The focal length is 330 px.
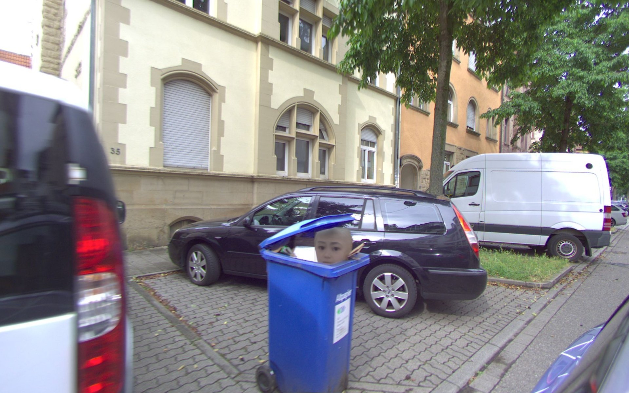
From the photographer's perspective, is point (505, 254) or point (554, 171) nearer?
point (505, 254)

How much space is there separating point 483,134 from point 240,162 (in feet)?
59.9

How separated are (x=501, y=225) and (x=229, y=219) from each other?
274 inches

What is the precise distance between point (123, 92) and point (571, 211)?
978cm

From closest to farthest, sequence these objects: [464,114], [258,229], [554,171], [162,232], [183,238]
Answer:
1. [258,229]
2. [183,238]
3. [162,232]
4. [554,171]
5. [464,114]

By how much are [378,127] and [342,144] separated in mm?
2599

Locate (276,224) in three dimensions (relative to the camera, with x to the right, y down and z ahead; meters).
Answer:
(-0.47, 0.43, 4.56)

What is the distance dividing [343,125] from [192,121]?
5.18m

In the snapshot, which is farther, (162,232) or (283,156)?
(283,156)

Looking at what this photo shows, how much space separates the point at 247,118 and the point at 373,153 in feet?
20.8

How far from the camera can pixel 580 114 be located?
61.9ft

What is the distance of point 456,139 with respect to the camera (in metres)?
18.2

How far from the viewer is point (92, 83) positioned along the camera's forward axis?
104 centimetres

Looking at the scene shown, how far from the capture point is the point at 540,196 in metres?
8.11

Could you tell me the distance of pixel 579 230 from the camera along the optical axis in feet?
26.5

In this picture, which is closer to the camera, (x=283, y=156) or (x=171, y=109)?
(x=171, y=109)

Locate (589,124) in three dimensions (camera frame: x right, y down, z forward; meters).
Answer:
(16.36, -3.82, 19.04)

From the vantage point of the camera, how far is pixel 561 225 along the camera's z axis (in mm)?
7924

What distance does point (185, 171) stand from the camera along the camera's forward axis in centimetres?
758

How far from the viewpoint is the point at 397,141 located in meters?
13.7

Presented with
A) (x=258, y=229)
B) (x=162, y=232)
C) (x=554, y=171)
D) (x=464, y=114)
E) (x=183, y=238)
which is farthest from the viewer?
(x=464, y=114)

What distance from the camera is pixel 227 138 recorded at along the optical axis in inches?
333

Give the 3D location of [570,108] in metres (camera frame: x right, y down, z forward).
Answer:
(13.60, -4.24, 17.03)
